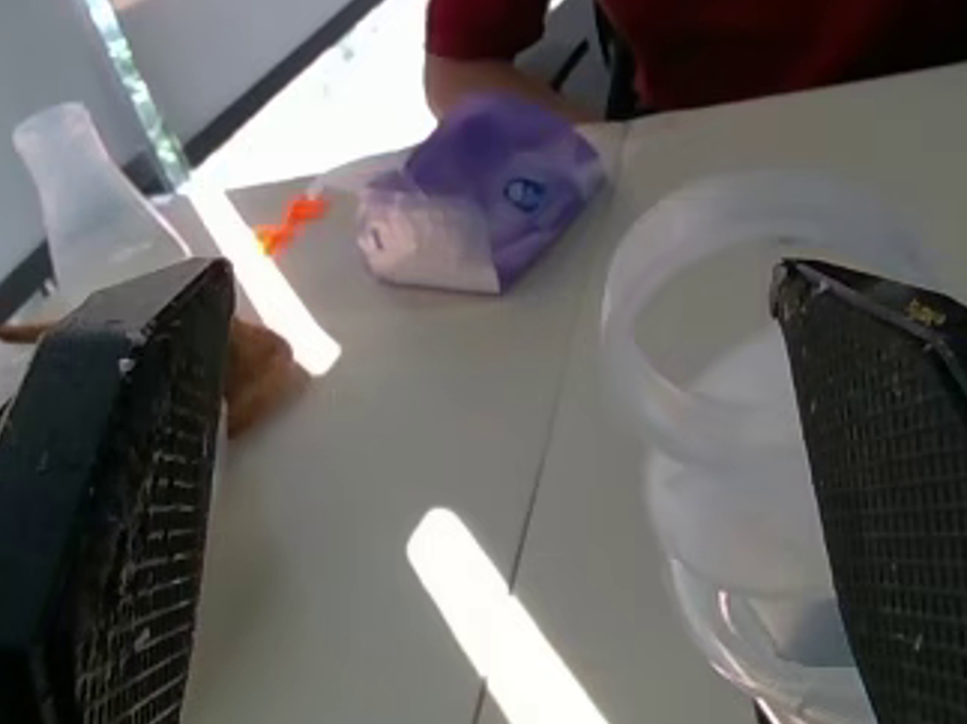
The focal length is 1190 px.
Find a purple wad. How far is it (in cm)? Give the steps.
Position in the image: (504, 172)
Edges: (389, 283), (554, 118)
Apparent size = √((554 − 389)² + (283 − 118)²) = 233 px
Physical size ≈ 13.8 cm
Distance from the camera = focal length × physical size / apparent size = 1190 × 13.8 / 233 = 70.5 cm
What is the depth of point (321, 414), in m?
0.592
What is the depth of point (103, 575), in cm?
6.7
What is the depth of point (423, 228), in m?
0.648
